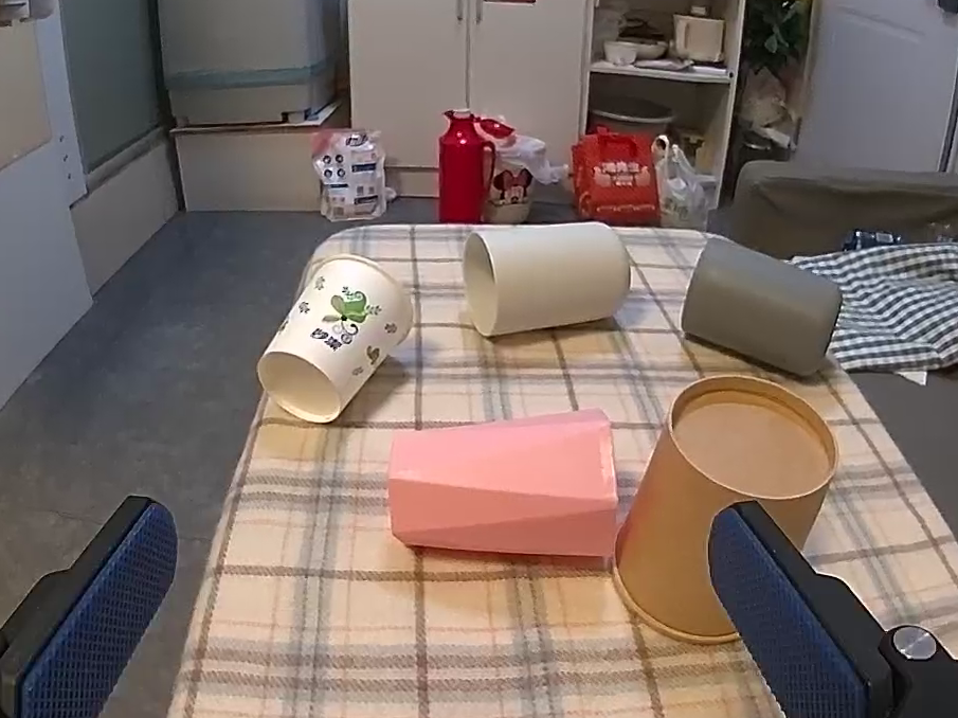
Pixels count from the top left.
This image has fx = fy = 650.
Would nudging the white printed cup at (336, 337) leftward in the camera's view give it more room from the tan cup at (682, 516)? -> yes
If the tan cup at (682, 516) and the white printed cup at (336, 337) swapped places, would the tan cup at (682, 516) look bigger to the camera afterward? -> no
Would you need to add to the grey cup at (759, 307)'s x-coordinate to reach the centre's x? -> no
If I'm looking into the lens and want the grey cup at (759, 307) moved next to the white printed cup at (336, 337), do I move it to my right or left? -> right
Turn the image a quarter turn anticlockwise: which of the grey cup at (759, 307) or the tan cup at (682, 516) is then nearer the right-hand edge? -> the tan cup
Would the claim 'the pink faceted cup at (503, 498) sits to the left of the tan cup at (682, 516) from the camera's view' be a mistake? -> no
